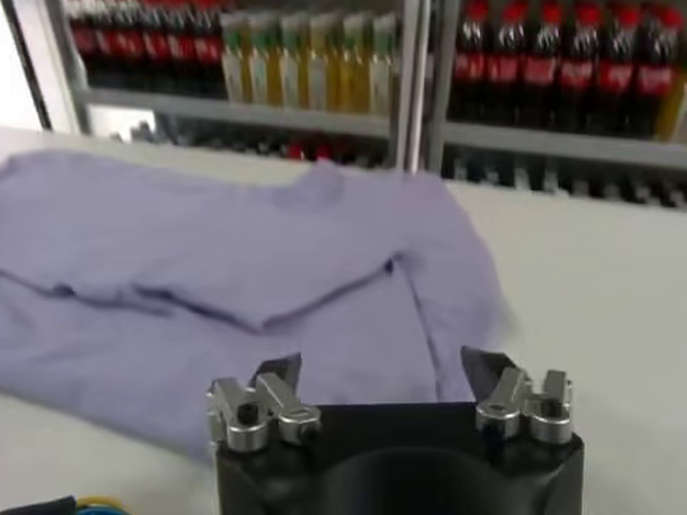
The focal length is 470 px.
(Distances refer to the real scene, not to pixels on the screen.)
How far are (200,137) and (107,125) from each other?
3.261ft

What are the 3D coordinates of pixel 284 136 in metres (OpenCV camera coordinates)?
(-0.168, -0.349, 1.357)

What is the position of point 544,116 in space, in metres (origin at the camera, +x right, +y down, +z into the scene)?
(0.423, -0.295, 0.948)

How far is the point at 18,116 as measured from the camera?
7.320 feet

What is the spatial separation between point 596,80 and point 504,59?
184 mm

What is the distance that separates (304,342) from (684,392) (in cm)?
23.2

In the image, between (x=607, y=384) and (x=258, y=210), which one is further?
(x=258, y=210)

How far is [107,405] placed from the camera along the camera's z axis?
0.850 ft

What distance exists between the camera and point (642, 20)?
842 millimetres

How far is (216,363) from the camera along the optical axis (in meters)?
0.285

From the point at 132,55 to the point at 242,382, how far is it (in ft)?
3.862

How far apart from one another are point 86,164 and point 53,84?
1.896 m

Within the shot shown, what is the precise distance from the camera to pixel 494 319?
12.58 inches

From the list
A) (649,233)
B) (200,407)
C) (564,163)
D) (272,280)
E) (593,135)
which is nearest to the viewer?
(200,407)

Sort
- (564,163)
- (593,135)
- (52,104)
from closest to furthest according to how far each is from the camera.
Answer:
(593,135), (564,163), (52,104)

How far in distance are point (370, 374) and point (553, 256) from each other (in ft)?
0.697

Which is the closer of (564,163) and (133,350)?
(133,350)

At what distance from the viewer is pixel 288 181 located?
533mm

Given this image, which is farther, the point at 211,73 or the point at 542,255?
the point at 211,73

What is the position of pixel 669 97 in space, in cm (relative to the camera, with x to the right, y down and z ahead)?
(63.5, -31.2, 86.2)

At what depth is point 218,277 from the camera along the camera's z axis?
1.192ft

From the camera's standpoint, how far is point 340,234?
42.4 cm

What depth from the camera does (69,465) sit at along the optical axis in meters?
0.229
